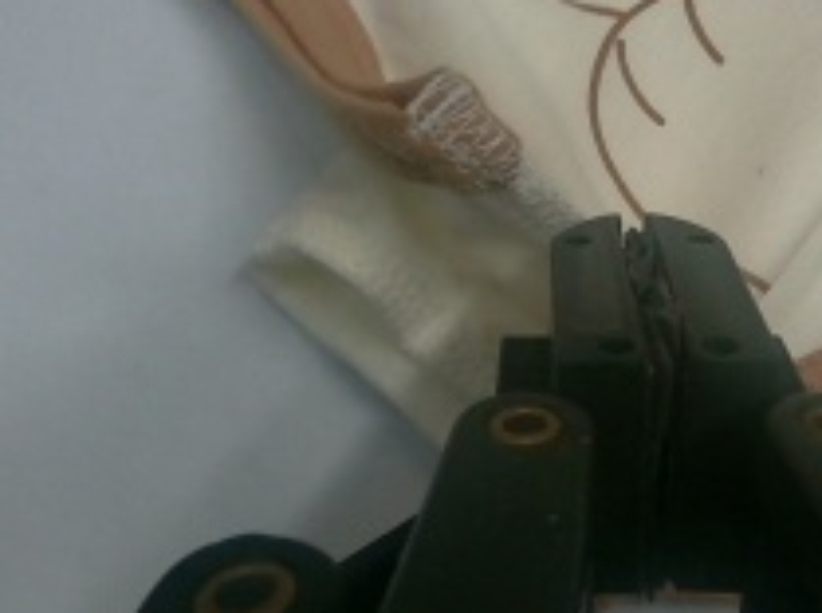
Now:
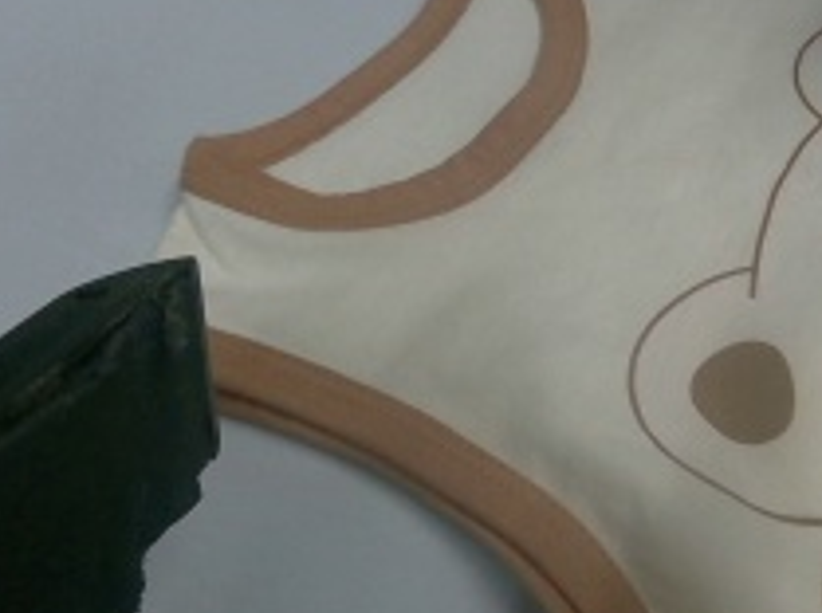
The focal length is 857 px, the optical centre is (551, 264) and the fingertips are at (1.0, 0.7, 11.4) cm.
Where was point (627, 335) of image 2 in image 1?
out of view
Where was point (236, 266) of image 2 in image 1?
out of view
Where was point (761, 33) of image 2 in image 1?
out of view
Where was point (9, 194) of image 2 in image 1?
out of view
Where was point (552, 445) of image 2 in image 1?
out of view
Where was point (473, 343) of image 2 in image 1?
out of view
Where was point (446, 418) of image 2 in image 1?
out of view
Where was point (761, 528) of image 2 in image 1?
[535, 1]
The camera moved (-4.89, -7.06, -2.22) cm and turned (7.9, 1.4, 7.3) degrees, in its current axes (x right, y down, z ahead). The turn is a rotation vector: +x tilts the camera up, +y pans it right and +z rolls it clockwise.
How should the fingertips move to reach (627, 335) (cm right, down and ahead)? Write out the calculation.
Same point in image 1: out of view, so can't triangulate
Depth ≈ 18.6 cm
Right of the camera = (x − centre x) × depth / focal length = (627 − 551) × 18.6 / 857 = 1.6 cm
Down from the camera = (y − centre y) × depth / focal length = (335 − 264) × 18.6 / 857 = 1.5 cm
Offset = (right, down, depth) − fingertips = (1.6, 1.5, 18.6) − (1.0, 0.7, 11.4) = (0.6, 0.8, 7.2) cm
If I closed now, would that point be between the fingertips? no
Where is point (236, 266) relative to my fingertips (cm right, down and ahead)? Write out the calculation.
Same point in image 1: out of view, so can't triangulate
Depth ≈ 19.2 cm
Right of the camera = (x − centre x) × depth / focal length = (236 − 551) × 19.2 / 857 = -7.1 cm
Down from the camera = (y − centre y) × depth / focal length = (266 − 264) × 19.2 / 857 = 0.0 cm
Offset = (right, down, depth) − fingertips = (-7.1, 0.0, 19.2) − (1.0, 0.7, 11.4) = (-8.1, -0.7, 7.8) cm
If I closed now, would that point be between the fingertips? no
